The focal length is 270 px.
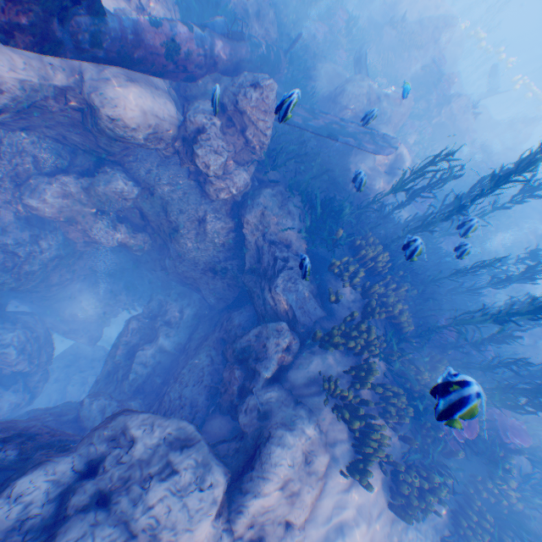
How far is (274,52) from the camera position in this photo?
35.7ft

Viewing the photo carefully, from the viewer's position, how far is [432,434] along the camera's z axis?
7.63 metres

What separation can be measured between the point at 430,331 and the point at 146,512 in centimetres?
907

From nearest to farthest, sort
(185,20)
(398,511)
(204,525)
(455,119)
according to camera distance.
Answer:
1. (204,525)
2. (398,511)
3. (185,20)
4. (455,119)

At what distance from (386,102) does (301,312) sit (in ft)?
40.5

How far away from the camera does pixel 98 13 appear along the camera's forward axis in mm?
5043

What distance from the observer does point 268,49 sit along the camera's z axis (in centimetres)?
1041

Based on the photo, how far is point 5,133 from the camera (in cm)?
718

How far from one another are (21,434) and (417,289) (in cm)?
1218

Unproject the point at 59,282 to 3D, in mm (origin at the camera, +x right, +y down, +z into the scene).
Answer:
(-8644, 468, 11086)

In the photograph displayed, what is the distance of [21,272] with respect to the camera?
29.0 feet

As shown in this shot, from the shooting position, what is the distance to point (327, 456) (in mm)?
6219

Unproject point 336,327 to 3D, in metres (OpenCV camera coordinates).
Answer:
(1.85, 1.59, 7.64)

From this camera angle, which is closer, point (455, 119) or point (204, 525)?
point (204, 525)

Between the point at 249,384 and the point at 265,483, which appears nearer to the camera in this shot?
the point at 265,483

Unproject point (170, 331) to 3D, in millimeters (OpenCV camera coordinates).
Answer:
(-4166, 2514, 11250)

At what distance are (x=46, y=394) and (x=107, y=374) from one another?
6.90m

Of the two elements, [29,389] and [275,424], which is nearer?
[275,424]

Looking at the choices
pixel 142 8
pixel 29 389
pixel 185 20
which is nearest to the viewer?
pixel 142 8

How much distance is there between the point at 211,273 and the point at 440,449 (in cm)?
894

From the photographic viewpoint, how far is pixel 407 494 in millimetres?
6996

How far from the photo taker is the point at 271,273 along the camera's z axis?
8.38 metres

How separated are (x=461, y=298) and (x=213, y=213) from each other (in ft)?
39.4
